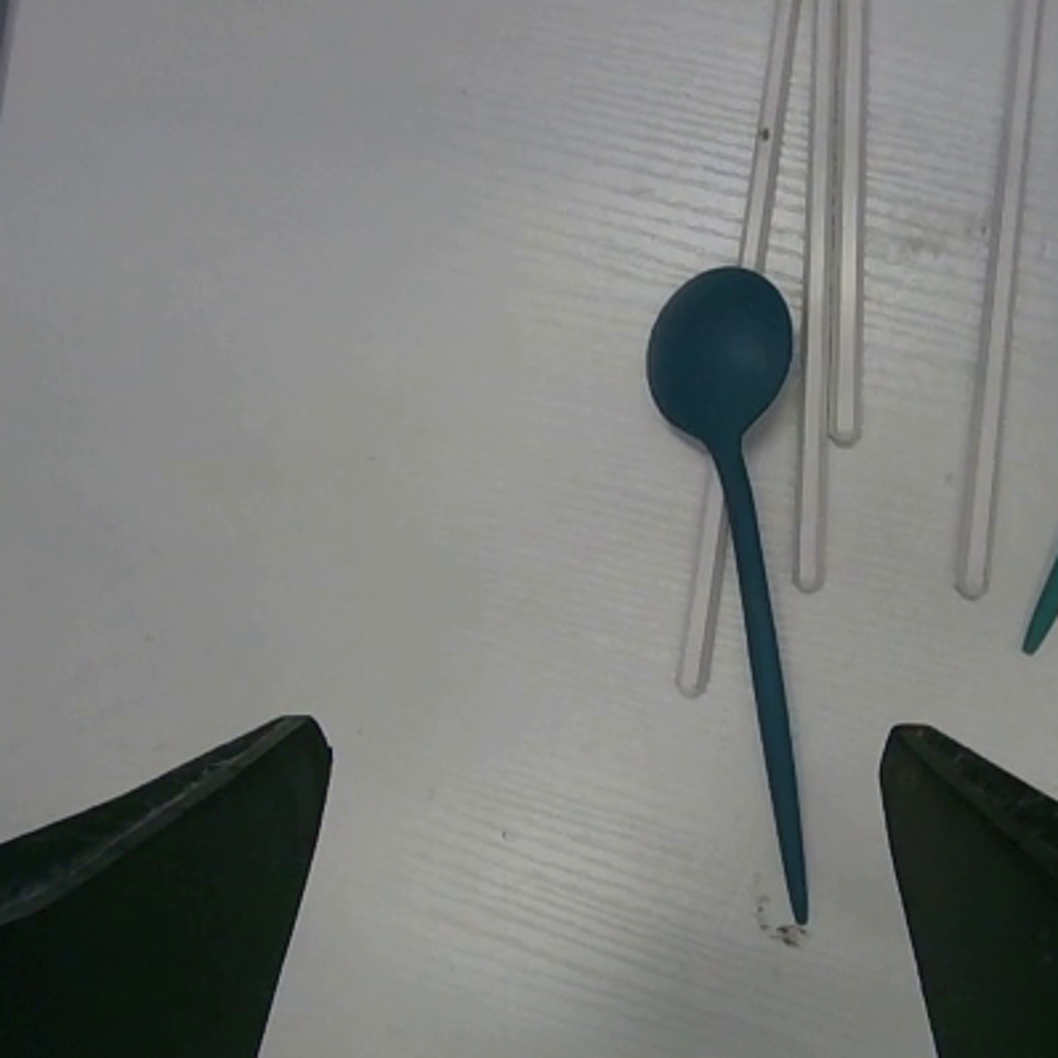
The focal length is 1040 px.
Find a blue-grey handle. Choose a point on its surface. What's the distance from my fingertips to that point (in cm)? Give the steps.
Where the fingertips would meet: at (602, 744), depth ≈ 14.9 cm
Blue-grey handle: at (732, 463), depth ≈ 26.6 cm
Ahead = object depth − fingertip depth = 26.6 − 14.9 = 11.7 cm
Right of the fingertips ≈ 2.9 cm
Down from the fingertips ≈ -5.8 cm
Total distance = √(ahead² + right² + down²) = √(11.7² + 2.9² + (-5.8)²) = 13.4 cm
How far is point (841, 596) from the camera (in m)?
0.274
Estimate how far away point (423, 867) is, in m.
0.302
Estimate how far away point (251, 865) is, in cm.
12.4
